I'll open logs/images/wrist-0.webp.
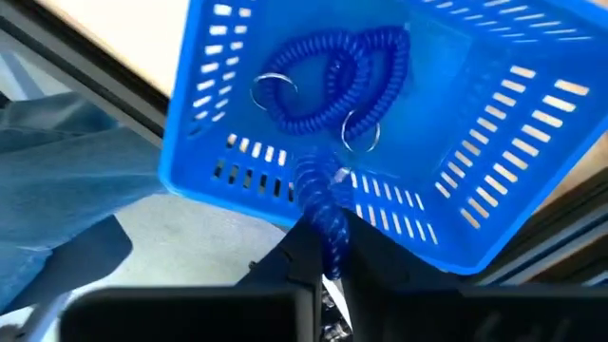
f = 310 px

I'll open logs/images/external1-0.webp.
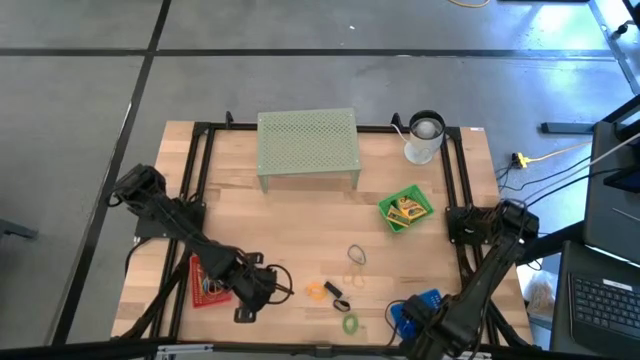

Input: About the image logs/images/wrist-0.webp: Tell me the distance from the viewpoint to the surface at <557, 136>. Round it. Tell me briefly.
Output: I'd say 0.13 m.
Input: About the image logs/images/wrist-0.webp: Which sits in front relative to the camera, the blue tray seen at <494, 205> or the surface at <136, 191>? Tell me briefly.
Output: The blue tray seen at <494, 205> is closer to the camera.
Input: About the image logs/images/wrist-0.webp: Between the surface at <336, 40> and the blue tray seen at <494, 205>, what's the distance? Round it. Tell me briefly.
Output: Estimated: 0.11 m.
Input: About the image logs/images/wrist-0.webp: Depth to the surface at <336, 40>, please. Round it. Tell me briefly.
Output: I'd say 0.14 m.
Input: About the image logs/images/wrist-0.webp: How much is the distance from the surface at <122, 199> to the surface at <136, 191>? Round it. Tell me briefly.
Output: Roughly 0.02 m.
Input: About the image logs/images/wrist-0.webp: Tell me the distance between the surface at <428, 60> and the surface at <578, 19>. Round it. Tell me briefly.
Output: Just about 0.06 m.
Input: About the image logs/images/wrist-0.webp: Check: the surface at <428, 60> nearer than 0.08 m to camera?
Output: No
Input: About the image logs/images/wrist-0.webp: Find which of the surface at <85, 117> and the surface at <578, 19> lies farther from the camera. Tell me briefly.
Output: Farther: the surface at <85, 117>
